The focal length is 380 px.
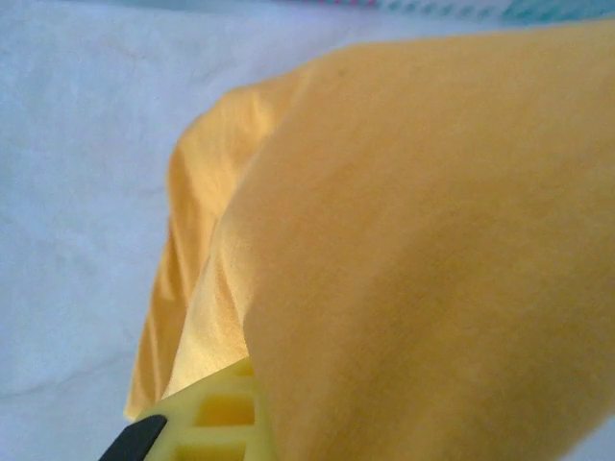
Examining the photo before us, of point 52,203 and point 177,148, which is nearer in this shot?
point 177,148

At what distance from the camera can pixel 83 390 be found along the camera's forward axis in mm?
273

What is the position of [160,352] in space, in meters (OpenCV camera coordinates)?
(-0.094, 0.080, 0.247)

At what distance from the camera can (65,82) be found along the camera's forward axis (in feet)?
1.063

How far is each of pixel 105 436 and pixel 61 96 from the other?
0.276m

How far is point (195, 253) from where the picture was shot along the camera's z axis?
25.3 centimetres

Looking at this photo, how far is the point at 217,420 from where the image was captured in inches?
2.83

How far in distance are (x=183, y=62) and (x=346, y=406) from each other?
29.6 centimetres

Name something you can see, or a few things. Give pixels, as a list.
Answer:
- yellow cloth [413, 241]

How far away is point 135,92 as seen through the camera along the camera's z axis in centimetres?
30.2

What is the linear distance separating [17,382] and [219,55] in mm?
297

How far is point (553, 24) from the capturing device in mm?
234

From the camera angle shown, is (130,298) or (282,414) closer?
(282,414)

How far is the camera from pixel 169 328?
25.1cm

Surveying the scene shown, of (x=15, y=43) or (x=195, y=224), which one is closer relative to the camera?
(x=195, y=224)

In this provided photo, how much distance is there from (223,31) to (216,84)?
0.045 metres

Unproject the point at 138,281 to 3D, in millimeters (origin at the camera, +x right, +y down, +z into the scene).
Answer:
(-120, 37, 275)

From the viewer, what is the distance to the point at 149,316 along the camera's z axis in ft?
0.847
